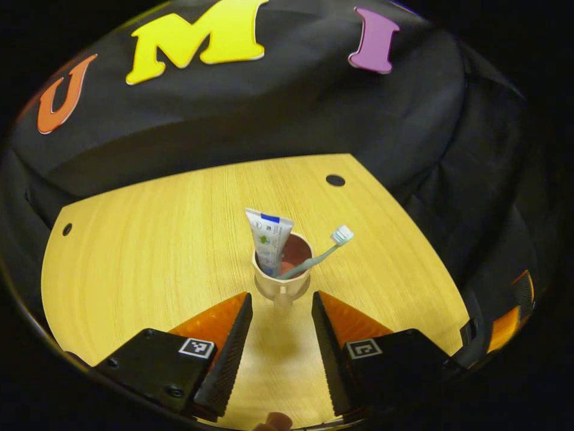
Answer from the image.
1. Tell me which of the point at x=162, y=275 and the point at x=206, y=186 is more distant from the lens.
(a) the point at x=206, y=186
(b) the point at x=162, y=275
(a) the point at x=206, y=186
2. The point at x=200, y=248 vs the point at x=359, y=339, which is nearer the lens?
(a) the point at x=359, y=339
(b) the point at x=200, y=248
(a) the point at x=359, y=339
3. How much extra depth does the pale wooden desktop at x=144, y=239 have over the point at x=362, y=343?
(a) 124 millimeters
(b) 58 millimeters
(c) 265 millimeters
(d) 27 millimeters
(c) 265 millimeters
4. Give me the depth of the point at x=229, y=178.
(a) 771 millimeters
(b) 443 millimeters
(b) 443 millimeters
